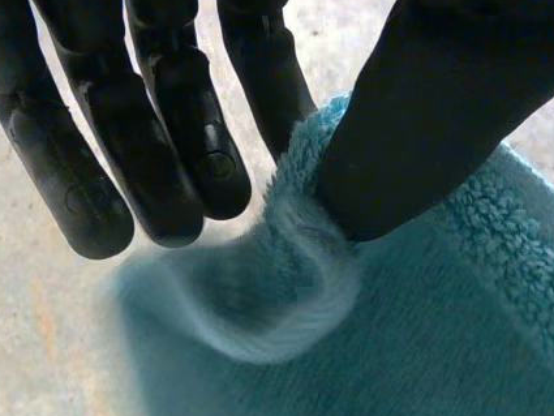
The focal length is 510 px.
Depth of the spot at column 73, row 373 from the viewer (inches)?
Answer: About 25.9 in
The spot at column 99, row 350 is how far from the spot at column 11, row 321 (inches)?
Answer: About 5.1 in
The spot at column 56, row 254 — depth (inches)?
Answer: About 28.0 in
Estimate the true distance between the spot at column 56, row 254 and the spot at column 91, row 270. (in inches)
Answer: About 2.2 in
Looking at this photo, is the spot at column 11, row 321 farther from the camera than the spot at column 347, row 43?
Answer: No
Can you tell how far the spot at column 91, row 270 is from the camera (inches)?
Answer: About 28.0 in
So how far is the spot at column 347, row 43 from the spot at column 73, row 373 (inches)?
Answer: About 28.0 in
Along the viewing direction, how far away is the spot at column 99, row 350 (inches)?
Answer: About 26.5 in
